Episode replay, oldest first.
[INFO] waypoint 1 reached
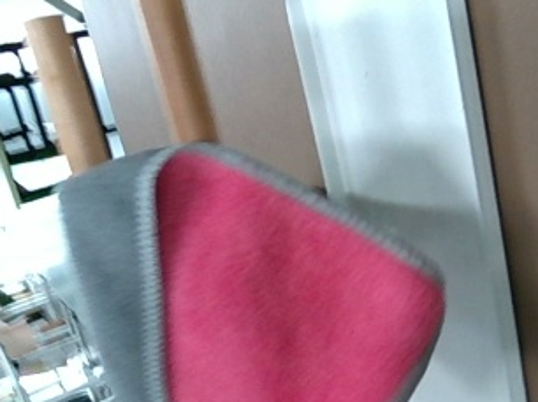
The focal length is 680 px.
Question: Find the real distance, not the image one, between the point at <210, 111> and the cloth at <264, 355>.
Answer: About 0.084 m.

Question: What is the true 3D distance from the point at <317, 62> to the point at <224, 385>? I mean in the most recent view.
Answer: About 0.160 m.

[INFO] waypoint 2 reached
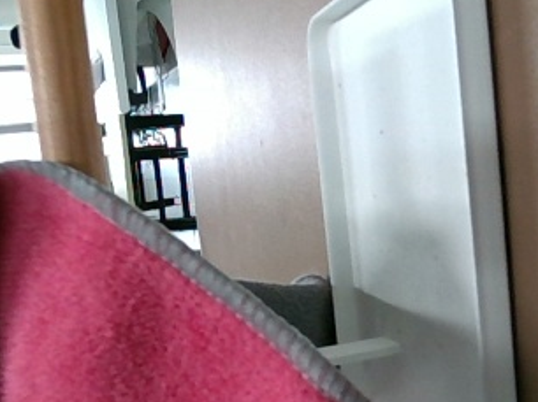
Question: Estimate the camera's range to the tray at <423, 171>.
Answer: About 0.193 m.

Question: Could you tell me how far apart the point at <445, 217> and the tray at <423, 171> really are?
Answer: About 0.017 m.

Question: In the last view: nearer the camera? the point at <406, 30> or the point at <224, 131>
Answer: The point at <406, 30>.

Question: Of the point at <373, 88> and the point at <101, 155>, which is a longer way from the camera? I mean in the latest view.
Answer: The point at <373, 88>.

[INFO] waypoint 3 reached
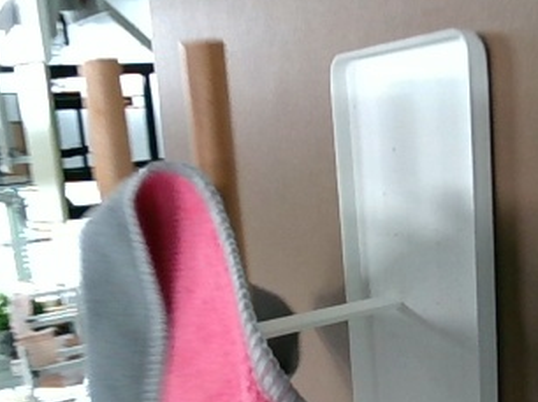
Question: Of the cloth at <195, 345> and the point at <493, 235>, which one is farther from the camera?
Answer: The point at <493, 235>.

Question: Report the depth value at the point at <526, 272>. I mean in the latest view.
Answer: About 0.236 m.

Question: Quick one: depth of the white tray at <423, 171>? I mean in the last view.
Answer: About 0.283 m.

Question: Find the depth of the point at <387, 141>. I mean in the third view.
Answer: About 0.305 m.

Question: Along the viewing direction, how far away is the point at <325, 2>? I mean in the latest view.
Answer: About 0.345 m.

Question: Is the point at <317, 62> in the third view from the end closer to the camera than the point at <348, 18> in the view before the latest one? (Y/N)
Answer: N.

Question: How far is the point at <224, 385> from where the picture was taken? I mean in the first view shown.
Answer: About 0.237 m.

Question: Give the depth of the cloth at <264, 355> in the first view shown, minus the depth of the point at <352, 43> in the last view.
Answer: -0.094 m.

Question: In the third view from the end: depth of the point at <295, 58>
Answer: About 0.343 m.

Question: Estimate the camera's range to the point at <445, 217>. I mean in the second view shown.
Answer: About 0.183 m.

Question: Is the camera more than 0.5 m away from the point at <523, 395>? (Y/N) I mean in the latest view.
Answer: N.

